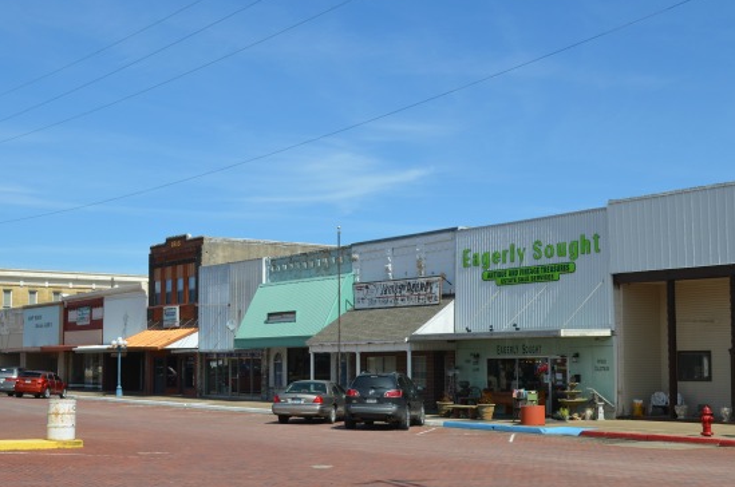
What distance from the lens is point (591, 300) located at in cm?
3306

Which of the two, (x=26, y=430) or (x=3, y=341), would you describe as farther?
(x=3, y=341)

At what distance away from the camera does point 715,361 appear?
33.2m

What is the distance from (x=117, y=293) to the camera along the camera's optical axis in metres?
62.7

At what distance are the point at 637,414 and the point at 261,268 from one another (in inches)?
882

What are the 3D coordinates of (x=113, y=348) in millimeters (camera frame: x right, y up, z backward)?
(-14542, -6010, -57808)

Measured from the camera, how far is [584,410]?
1268 inches

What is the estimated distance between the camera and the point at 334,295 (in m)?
43.8

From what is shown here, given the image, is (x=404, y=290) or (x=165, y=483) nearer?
(x=165, y=483)

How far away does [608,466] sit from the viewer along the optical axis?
1854 centimetres

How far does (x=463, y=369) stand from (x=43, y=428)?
1566 cm

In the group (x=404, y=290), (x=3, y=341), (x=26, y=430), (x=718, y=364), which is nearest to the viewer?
(x=26, y=430)

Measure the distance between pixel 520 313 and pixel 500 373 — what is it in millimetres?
2306

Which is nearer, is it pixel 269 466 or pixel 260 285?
pixel 269 466

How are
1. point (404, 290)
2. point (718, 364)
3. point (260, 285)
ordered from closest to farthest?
1. point (718, 364)
2. point (404, 290)
3. point (260, 285)

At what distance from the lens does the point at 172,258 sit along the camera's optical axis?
5709 centimetres

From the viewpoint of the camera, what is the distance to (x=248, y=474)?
16388 millimetres

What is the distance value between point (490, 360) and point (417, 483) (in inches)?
838

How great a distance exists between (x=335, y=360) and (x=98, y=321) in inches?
1066

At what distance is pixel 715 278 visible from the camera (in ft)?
108

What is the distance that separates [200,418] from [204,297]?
1864cm

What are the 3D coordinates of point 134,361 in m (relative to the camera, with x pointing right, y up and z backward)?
(-14.46, -7.36, -62.75)

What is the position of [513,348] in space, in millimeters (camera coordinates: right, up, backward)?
(5076, -3657, -35208)
